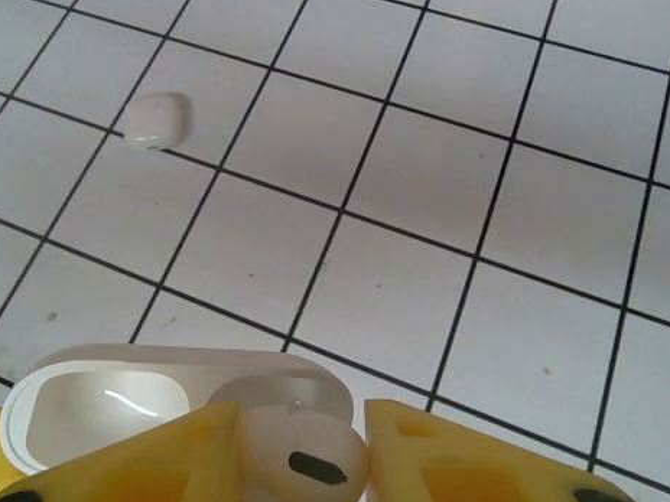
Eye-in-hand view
**Question:** What distance separates the loose earbud @ x=301, y=459 from the white tiled table @ x=523, y=231?
A) 22.5 cm
B) 35.5 cm
**Answer:** B

**Question:** What depth would a depth sensor at the camera report for the white tiled table @ x=523, y=231?
A) 41.2 cm
B) 27.8 cm
C) 12.7 cm
D) 18.8 cm
**Answer:** A

**Question:** how far away is point x=237, y=336 from the camera in this shot
A) 23.1 cm
B) 38.7 cm
**Answer:** B

